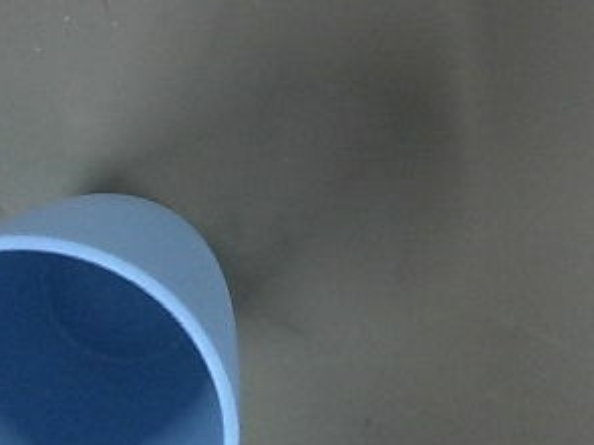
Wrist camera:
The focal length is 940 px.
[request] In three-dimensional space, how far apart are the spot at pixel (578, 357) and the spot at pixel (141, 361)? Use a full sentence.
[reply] Going straight from the spot at pixel (578, 357) to the spot at pixel (141, 361) covers 13.2 centimetres.
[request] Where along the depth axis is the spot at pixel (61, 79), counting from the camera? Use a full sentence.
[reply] The camera depth at the spot at pixel (61, 79) is 26.9 centimetres.
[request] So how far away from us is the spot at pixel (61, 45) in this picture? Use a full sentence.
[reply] The estimated depth of the spot at pixel (61, 45) from the camera is 26.7 centimetres.
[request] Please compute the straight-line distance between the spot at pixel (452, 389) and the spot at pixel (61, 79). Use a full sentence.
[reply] A straight line from the spot at pixel (452, 389) to the spot at pixel (61, 79) would be 14.9 centimetres long.
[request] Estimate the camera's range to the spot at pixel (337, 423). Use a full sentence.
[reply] The camera sees the spot at pixel (337, 423) at a depth of 29.2 centimetres.
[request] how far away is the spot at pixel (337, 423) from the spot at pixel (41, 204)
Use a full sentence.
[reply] Between the spot at pixel (41, 204) and the spot at pixel (337, 423), the distance is 11.1 centimetres.
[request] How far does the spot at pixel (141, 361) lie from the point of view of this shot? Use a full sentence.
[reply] In camera coordinates, the spot at pixel (141, 361) has a depth of 28.6 centimetres.
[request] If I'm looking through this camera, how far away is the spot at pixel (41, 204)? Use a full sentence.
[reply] The z-distance from the camera to the spot at pixel (41, 204) is 27.7 centimetres.
